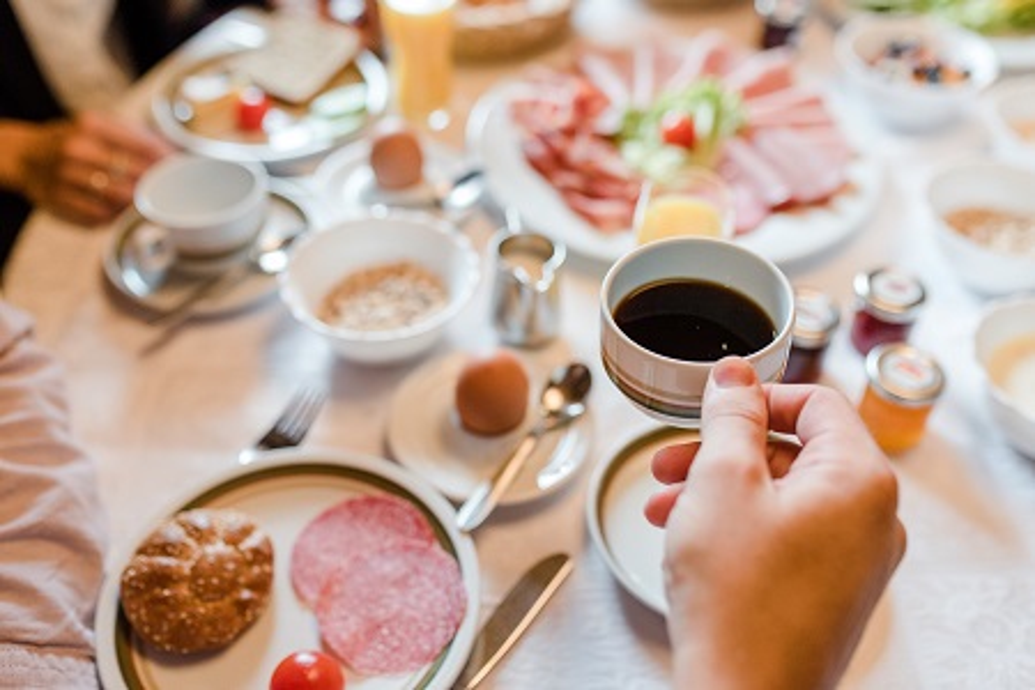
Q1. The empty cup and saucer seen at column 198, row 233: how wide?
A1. 140 millimetres

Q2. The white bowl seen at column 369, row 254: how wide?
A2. 131 millimetres

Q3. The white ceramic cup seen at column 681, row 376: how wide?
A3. 94 millimetres

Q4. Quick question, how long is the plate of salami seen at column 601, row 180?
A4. 302 millimetres

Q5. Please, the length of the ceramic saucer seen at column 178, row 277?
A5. 142 millimetres

